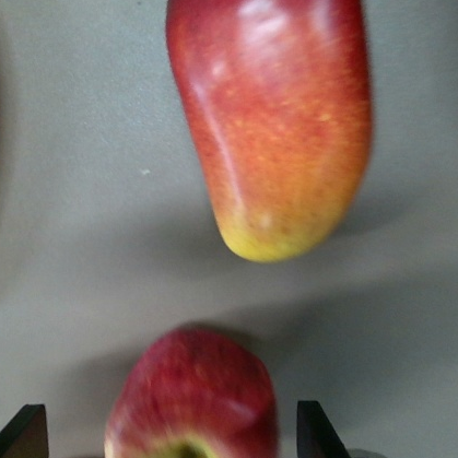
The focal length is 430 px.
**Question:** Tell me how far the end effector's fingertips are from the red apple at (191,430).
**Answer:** It's 0.018 metres.

